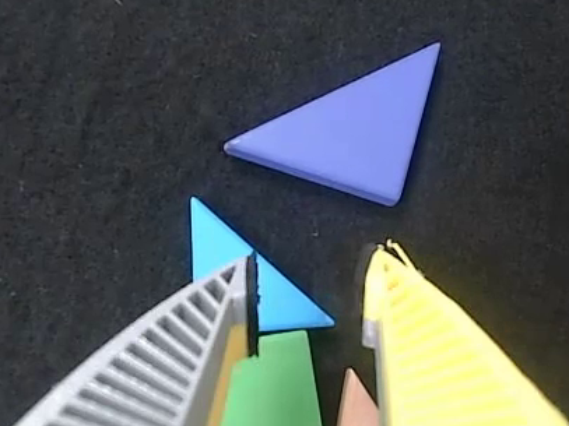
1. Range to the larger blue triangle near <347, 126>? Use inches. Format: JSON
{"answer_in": 7}
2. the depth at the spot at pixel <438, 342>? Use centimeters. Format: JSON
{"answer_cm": 11}
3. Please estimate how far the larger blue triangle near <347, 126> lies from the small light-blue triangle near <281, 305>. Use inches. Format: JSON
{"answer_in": 2}
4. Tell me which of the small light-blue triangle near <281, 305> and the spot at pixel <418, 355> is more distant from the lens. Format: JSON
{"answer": "small light-blue triangle near <281, 305>"}
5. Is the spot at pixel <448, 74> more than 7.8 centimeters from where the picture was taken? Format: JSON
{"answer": true}
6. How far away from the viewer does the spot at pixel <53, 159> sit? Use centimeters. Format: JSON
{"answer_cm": 17}
